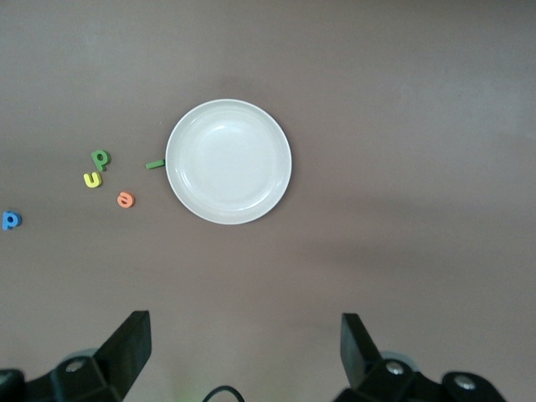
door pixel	not found
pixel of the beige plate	column 228, row 161
